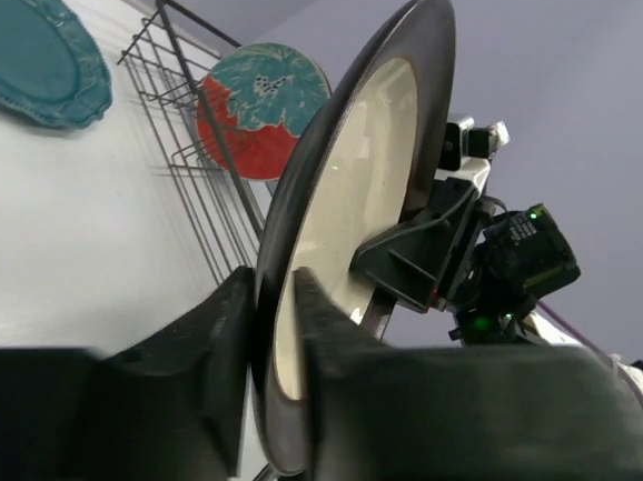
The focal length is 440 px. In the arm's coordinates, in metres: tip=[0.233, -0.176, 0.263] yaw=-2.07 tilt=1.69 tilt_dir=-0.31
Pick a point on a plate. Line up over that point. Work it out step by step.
Plate: at (6, 28)
Going straight down, the gripper lands: left of the image
Offset right in the image: about -0.145 m, ignoring height (the point only appears right of the landing spot because of the viewpoint)
Offset up in the image: about 0.346 m
Image right, in the arm's axes = (cos(yaw), sin(yaw)) = (cos(-2.07), sin(-2.07)) = (-0.479, -0.878)
Image up, in the arm's axes = (-sin(yaw), cos(yaw)) = (0.878, -0.479)
Move = offset right * image right + offset up * image up = -0.145 * (-0.479, -0.878) + 0.346 * (0.878, -0.479) = (0.373, -0.038) m
Goal = tip + move = (0.233, -0.176) + (0.373, -0.038) = (0.606, -0.214) m
Length of the move = sqrt(0.373^2 + (-0.038)^2) = 0.375 m
Lined up to begin with (within 0.02 m)? 0.375 >= 0.02, so no
